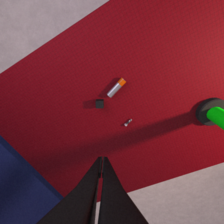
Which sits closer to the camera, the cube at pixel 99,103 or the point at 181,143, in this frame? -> the cube at pixel 99,103
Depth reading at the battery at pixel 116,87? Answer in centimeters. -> 38.0 cm
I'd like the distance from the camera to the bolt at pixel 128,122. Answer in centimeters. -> 43.9 cm
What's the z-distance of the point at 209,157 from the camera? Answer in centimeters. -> 50.2 cm
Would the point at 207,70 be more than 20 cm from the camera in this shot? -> yes
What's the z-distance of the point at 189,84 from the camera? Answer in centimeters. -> 39.1 cm
